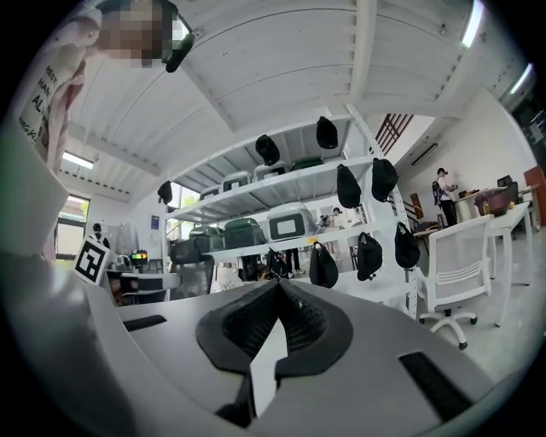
Q: The spot at (229, 143) is how far from the camera? (in mm) Number only.
A: 1743
Q: The spot at (238, 125) is how far from the camera? (in mm) Number only.
A: 1698
Q: The spot at (258, 189) is how far from the camera? (in mm) Number only.
A: 859
Q: The spot at (359, 228) is how far from the camera? (in mm) Number only.
A: 645
